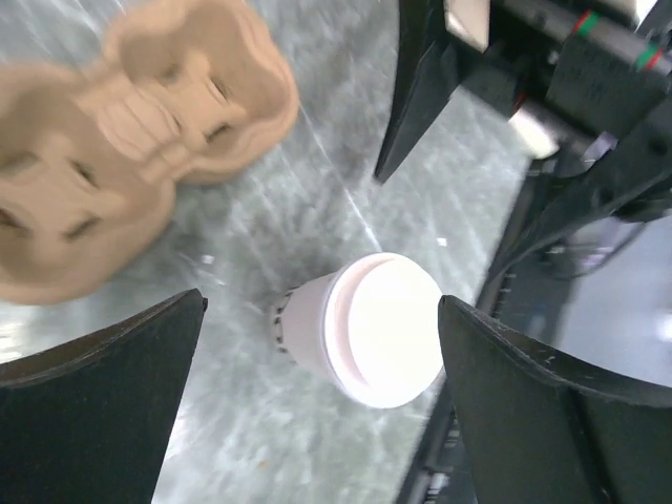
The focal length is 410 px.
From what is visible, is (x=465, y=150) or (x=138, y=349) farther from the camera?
(x=465, y=150)

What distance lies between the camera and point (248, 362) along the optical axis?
1.007 ft

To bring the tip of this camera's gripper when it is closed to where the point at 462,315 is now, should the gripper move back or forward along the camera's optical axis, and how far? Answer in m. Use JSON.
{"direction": "back", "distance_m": 0.028}

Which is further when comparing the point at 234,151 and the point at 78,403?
the point at 234,151

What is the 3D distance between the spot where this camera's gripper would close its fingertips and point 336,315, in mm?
73

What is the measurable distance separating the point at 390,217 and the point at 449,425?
0.21 meters

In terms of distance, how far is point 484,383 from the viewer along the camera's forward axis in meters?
0.10

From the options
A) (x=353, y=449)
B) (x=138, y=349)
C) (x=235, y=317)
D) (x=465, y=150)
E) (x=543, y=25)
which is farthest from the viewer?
(x=465, y=150)

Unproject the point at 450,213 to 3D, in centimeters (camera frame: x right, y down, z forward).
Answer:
(12.6, -4.4, 44.6)

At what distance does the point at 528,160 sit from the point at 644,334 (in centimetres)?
37.2

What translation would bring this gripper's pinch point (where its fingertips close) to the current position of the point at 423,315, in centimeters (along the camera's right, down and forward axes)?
(5.9, 1.9, 9.6)

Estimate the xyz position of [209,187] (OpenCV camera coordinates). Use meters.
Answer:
(-0.094, -0.050, 0.307)

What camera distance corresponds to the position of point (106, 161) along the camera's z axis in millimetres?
227

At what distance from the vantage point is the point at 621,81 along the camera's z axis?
0.15 m

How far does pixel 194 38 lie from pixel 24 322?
0.680ft

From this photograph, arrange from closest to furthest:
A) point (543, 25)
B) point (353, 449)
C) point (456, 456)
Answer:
1. point (543, 25)
2. point (353, 449)
3. point (456, 456)

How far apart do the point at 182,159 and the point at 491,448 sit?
8.17 inches

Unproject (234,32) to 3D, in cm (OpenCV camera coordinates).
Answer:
(-6.5, -14.4, 26.4)

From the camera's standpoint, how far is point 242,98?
29.1 centimetres

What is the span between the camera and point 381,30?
16.71 inches

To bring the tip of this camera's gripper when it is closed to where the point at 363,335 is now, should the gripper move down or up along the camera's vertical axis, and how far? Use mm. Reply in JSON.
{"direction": "down", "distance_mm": 25}

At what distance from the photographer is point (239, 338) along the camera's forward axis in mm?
306

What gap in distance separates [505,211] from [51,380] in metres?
0.50

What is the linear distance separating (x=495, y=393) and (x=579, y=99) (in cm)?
14.9

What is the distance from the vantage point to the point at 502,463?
9.2 cm

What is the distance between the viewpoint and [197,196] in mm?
302
